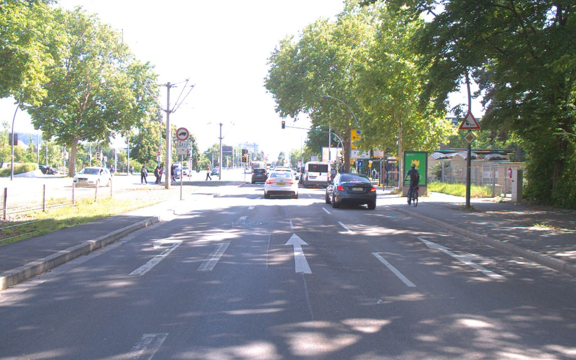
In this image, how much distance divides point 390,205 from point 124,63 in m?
45.8

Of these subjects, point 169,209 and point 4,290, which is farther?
point 169,209

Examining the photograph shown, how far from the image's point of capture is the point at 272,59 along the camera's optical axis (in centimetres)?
5408

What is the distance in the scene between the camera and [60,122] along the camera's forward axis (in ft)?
192

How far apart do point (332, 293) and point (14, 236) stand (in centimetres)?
804

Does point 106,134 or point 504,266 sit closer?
point 504,266

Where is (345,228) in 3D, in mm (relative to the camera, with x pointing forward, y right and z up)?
(13893, 1524, -1213)

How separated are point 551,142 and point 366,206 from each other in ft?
28.3

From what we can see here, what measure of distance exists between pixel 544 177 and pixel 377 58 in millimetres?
14890

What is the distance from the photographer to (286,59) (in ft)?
167

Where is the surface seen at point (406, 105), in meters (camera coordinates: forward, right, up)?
(30.83, 6.93, 4.15)

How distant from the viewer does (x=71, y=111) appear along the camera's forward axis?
56349 millimetres

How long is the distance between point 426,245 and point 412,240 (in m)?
0.82

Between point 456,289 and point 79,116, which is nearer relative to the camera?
point 456,289

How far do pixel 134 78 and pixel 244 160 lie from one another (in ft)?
53.5

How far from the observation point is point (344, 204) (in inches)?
931

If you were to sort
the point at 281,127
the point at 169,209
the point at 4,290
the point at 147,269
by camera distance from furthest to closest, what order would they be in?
the point at 281,127 > the point at 169,209 > the point at 147,269 > the point at 4,290

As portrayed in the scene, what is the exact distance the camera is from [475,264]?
29.4 feet

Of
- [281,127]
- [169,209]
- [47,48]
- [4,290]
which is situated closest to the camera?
[4,290]

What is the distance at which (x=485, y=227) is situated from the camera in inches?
543

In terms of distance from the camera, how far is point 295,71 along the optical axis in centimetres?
5519

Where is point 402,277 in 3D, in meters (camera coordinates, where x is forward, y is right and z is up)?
(7.61, 1.65, -1.34)

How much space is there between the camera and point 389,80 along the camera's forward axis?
34.8 metres
